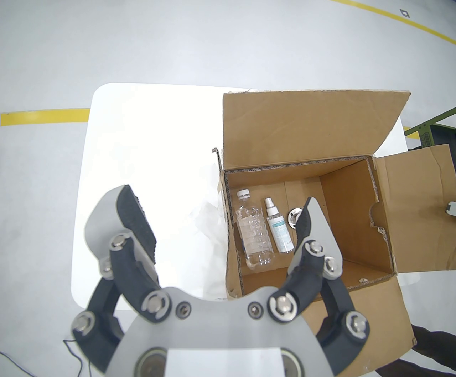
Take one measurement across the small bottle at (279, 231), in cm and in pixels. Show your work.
Actual span ≈ 13.9 cm
Endpoints: (267, 197), (287, 252)
Span in pixels = √((287 - 267)² + (252 - 197)²) = 59 px
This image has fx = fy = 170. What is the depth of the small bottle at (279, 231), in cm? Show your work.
Distance = focal length · actual span / span in pixels = 170 · 13.9 / 59 = 40.1 cm
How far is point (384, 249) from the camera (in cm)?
31.1
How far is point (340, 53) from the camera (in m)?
1.39
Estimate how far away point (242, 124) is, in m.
0.23
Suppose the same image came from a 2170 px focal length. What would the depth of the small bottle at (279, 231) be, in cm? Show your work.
Distance = focal length · actual span / span in pixels = 2170 · 13.9 / 59 = 511.2 cm
